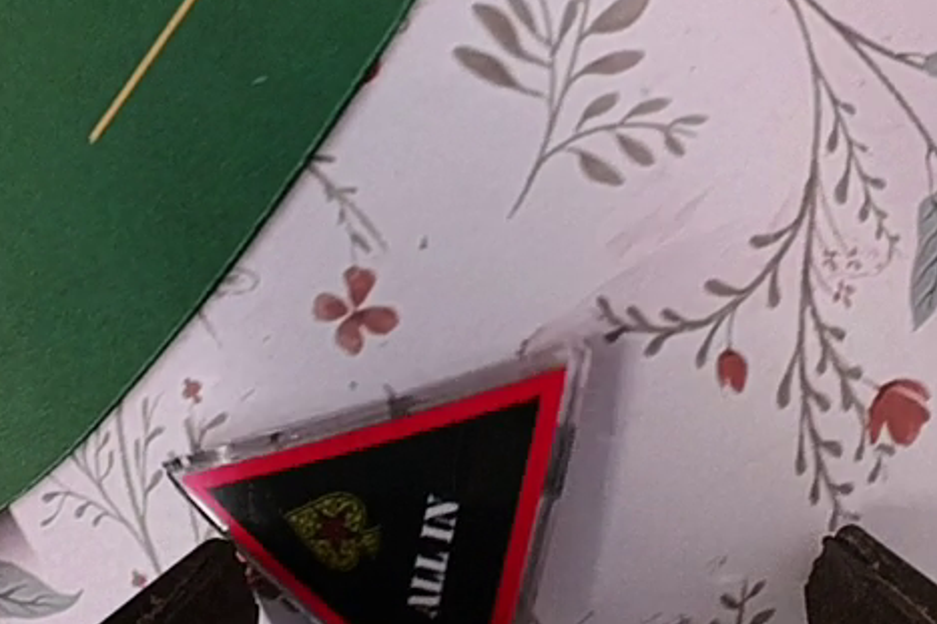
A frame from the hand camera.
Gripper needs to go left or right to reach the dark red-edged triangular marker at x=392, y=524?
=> left
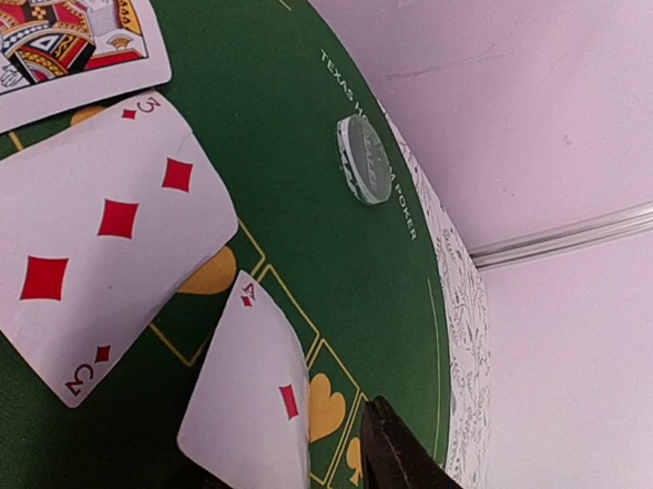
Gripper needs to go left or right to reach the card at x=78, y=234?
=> left
